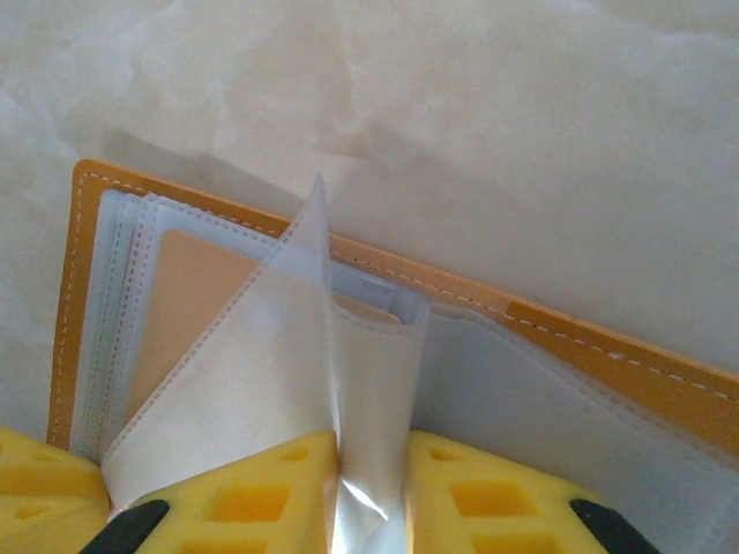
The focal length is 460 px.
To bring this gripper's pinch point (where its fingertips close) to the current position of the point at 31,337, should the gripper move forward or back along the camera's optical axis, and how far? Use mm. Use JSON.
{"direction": "forward", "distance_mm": 39}

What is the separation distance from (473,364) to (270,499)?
4.2 cm

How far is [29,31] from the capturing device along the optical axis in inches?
4.67

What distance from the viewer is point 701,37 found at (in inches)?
2.76

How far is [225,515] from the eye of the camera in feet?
0.22

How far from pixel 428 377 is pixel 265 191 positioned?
5.3 cm

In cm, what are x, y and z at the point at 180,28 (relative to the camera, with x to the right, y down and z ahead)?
(-4.3, -5.8, 10.3)

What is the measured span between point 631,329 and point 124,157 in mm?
119

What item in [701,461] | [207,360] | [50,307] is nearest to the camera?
[701,461]

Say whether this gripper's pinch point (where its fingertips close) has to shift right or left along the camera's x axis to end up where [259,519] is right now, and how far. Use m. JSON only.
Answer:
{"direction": "left", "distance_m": 0.018}

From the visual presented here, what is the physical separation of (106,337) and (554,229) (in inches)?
4.19

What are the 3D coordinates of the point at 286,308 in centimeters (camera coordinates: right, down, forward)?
(-1.7, 0.5, 9.1)

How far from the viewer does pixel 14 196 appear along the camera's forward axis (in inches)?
5.04

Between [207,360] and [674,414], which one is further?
[207,360]

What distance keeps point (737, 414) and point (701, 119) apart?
0.156 feet

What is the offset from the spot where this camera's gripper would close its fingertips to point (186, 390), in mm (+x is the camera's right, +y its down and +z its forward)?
(-41, -11, 7)

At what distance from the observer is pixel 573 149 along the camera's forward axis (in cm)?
7.8

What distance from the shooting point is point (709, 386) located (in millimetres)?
73

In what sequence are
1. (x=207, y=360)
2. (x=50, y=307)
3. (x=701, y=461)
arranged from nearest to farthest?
(x=701, y=461) < (x=207, y=360) < (x=50, y=307)

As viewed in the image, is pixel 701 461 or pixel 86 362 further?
pixel 86 362

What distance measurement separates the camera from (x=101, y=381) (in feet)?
0.38

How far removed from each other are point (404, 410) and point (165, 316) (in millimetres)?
60

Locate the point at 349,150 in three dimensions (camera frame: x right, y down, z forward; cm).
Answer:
(-0.4, -2.7, 9.2)

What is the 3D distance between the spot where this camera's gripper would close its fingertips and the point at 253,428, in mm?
26

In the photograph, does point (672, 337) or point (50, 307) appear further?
point (50, 307)

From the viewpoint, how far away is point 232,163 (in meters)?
0.10

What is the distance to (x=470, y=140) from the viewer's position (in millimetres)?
84
